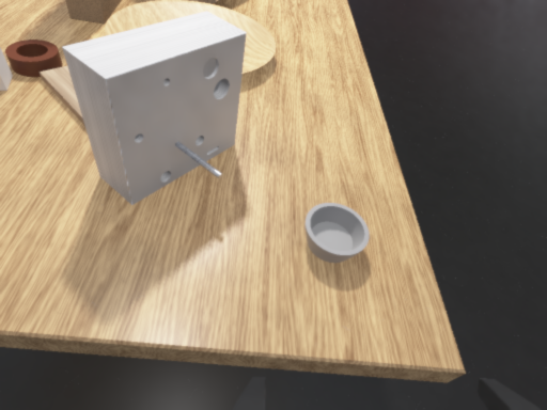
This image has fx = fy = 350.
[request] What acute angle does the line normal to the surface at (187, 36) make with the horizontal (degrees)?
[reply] 90
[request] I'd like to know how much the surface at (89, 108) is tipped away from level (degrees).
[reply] 90
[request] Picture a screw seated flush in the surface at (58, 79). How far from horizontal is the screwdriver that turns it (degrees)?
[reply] 90
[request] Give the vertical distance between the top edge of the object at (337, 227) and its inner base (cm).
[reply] 1.7
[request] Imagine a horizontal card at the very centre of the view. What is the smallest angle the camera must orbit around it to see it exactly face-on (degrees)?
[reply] 42
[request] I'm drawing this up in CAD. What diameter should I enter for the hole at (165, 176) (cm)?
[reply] 1.2
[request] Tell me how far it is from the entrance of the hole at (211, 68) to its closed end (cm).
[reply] 0.3
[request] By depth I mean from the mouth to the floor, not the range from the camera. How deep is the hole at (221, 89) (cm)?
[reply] 1.1
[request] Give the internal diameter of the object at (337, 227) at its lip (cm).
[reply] 4.9
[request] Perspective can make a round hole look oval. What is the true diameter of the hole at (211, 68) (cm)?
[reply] 1.8
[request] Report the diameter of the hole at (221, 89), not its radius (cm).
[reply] 2.0
